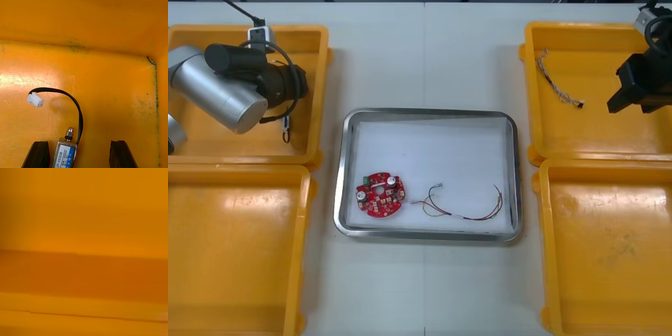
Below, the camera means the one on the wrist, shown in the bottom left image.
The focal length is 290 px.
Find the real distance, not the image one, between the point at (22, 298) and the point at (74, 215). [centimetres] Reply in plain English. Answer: About 8.6 cm apart.
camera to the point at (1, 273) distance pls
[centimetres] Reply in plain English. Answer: The point at (1, 273) sits about 23.4 cm away.
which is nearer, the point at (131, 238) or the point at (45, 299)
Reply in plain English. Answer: The point at (45, 299) is nearer the lens.
